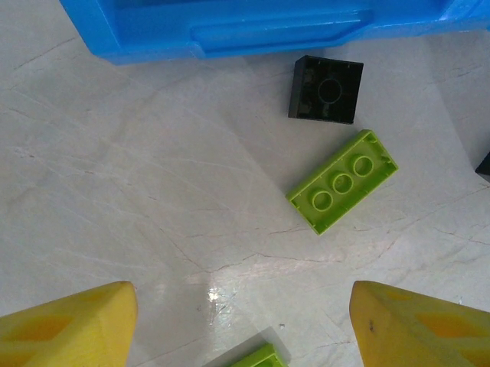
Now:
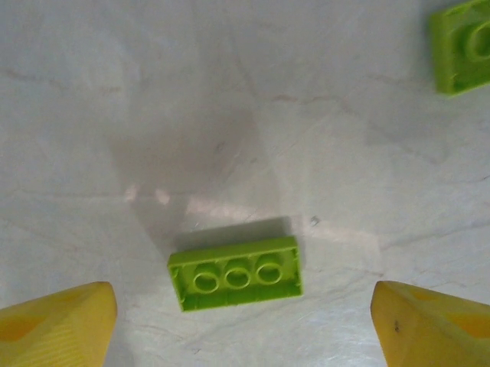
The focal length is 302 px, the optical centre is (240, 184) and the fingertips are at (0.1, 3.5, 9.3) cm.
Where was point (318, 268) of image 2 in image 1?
[301, 354]
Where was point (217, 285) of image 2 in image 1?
out of view
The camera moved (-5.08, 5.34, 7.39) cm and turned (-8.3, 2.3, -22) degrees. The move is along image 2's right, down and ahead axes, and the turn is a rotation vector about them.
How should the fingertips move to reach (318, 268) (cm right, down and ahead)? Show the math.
In image 1: (301, 354)
Lens distortion: small
Without the rotation = (301, 354) rotated by (8.3, -2.3, 22) degrees = (230, 308)
Disparity in x = 230 - 318 = -88 px
Pixels from centre = 230 - 240 = -10 px
Depth = (focal length * move right - pixels from centre * move ahead) / disparity = (302 * (-5.08) - (-10) * 7.39) / (-88) = (-1534.16 - (-73.9)) / (-88) = -1460.26 / (-88) = 16.6 cm
Right of the camera = (x - centre x) * depth / focal length = (318 - 240) * 16.6 / 302 = 4.3 cm
Down from the camera = (y - centre y) * depth / focal length = (268 - 184) * 16.6 / 302 = 4.6 cm
From the fingertips = (right, down, depth) - fingertips = (4.3, 4.6, 16.6) - (0.1, 3.5, 9.3) = (4.2, 1.1, 7.3) cm
If I closed now, would that point be between the fingertips? no
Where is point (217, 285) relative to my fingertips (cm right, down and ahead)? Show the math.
In image 1: out of view, so can't triangulate
Estimated depth ~ 15.1 cm
Right of the camera = (x - centre x) * depth / focal length = (217 - 240) * 15.1 / 302 = -1.2 cm
Down from the camera = (y - centre y) * depth / focal length = (285 - 184) * 15.1 / 302 = 5.0 cm
From the fingertips = (right, down, depth) - fingertips = (-1.2, 5.0, 15.1) - (0.1, 3.5, 9.3) = (-1.3, 1.5, 5.8) cm
If I closed now, would that point be between the fingertips? no
